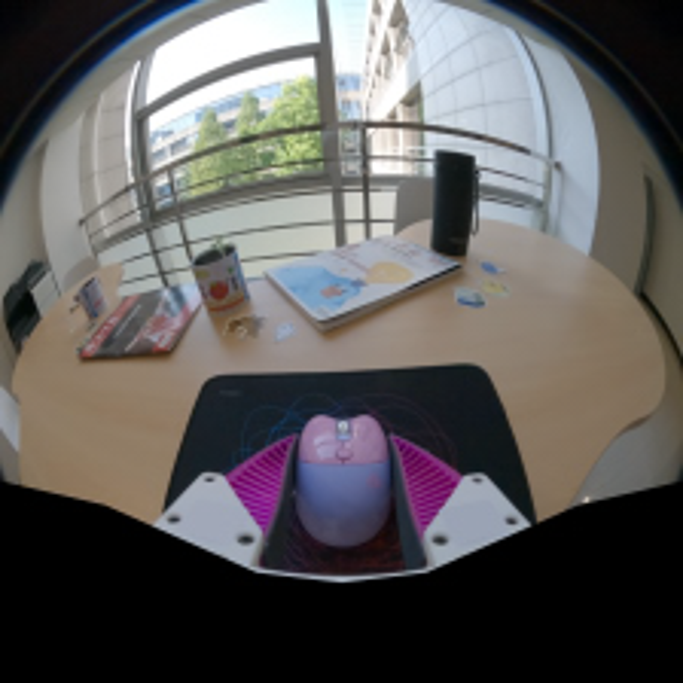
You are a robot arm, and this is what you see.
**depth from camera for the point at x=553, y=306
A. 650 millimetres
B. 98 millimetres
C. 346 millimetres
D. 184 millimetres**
C

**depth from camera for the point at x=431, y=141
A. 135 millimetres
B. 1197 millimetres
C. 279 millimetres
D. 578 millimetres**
B

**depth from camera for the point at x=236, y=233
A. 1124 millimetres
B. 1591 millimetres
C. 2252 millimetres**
B

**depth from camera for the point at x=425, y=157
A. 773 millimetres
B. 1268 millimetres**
B

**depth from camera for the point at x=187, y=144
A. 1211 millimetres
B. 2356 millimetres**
A

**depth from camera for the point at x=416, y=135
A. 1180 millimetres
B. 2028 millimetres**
A

